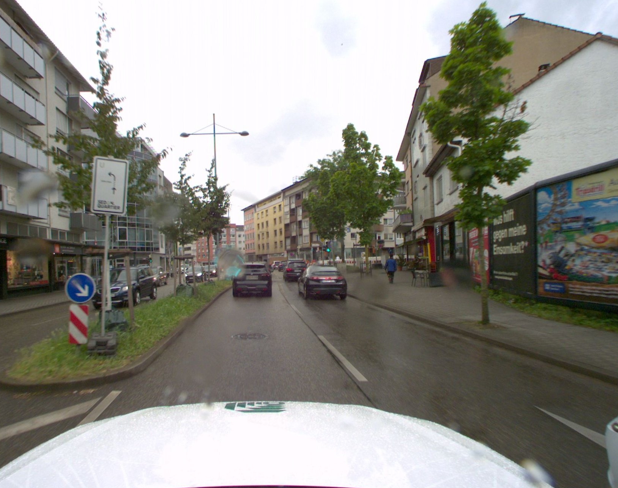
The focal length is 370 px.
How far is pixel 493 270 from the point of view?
13.7m

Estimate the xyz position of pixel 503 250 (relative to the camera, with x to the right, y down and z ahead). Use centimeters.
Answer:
(586, 25, 1259)

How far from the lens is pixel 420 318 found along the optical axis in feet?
33.0

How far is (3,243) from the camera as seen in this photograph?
46.6 ft

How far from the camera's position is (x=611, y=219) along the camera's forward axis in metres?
8.01

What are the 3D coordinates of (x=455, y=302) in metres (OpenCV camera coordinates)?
(4.50, 1.86, 12.52)

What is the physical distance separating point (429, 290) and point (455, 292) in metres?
1.36

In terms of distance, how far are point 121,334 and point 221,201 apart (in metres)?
14.6

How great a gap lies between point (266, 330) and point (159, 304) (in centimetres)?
411

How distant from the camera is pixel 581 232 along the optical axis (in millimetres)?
8661

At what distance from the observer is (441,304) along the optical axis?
1211 centimetres

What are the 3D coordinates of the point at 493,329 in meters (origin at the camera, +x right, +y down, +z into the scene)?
(3.65, 1.75, 8.13)

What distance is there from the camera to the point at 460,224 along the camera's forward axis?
897cm

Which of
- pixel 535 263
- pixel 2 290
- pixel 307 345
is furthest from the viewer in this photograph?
pixel 2 290

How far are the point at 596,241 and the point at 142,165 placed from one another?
29.3 feet

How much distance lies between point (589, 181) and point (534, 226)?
62.2 inches

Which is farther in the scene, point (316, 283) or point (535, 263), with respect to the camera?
point (316, 283)

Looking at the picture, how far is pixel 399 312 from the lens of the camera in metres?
11.4

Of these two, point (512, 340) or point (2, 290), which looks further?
point (2, 290)

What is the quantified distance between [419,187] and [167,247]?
134ft

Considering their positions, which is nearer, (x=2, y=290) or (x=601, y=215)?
(x=601, y=215)

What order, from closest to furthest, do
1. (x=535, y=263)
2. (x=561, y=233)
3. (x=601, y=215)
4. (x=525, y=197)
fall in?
1. (x=601, y=215)
2. (x=561, y=233)
3. (x=535, y=263)
4. (x=525, y=197)

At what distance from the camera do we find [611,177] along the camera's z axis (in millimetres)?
8028
